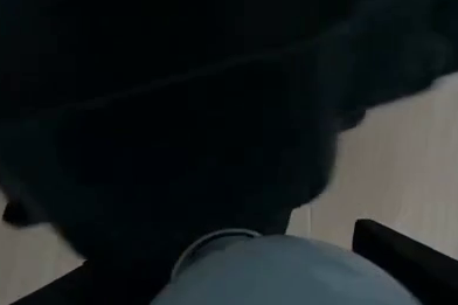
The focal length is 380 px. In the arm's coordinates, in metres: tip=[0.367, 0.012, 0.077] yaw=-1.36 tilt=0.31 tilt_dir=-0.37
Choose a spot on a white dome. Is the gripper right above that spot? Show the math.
White dome: at (290, 304)
Where the gripper would land: (264, 237)
Gap right in the picture ≈ -0.009 m (measured parallel to the ground, though from here the point appears right of the landing spot)
Gap up in the picture ≈ 0.003 m
Picture right, in the arm's axes = (cos(yaw), sin(yaw)) = (cos(-1.36), sin(-1.36)) = (0.209, -0.978)
Picture up, in the arm's axes = (-sin(yaw), cos(yaw)) = (0.978, 0.209)
Move = gap right · picture right + gap up · picture up = -0.009 · (0.209, -0.978) + 0.003 · (0.978, 0.209) = (0.001, 0.009) m
Target = tip + move = (0.367, 0.012) + (0.001, 0.009) = (0.368, 0.021) m
Length of the move = √(0.001² + 0.009²) = 0.009 m
Lined up (within 0.02 m)? 0.009 < 0.02, so yes
